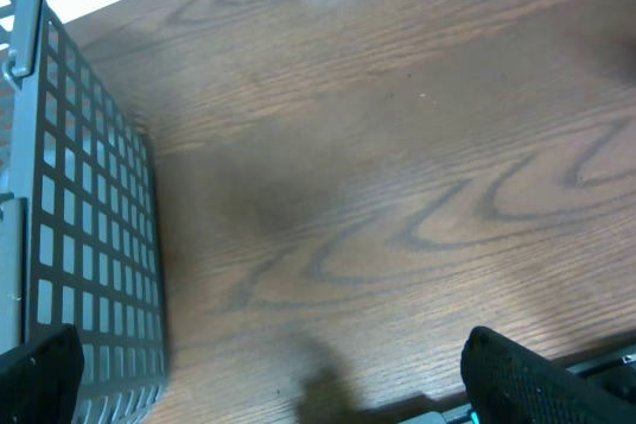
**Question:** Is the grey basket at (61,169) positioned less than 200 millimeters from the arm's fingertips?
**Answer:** No

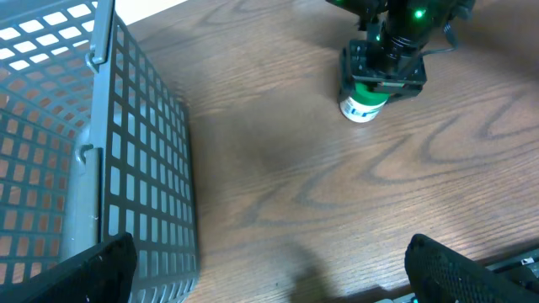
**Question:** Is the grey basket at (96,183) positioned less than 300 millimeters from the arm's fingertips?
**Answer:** Yes

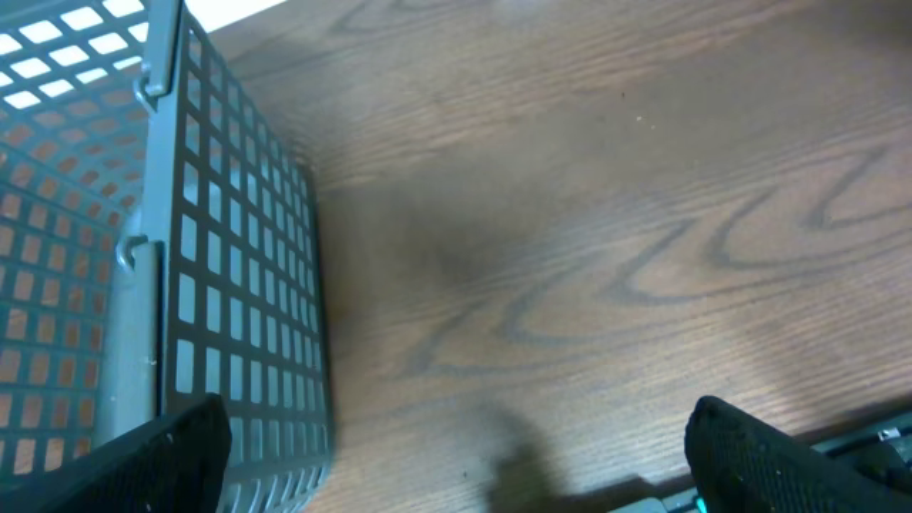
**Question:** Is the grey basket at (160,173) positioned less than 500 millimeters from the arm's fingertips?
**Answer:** Yes

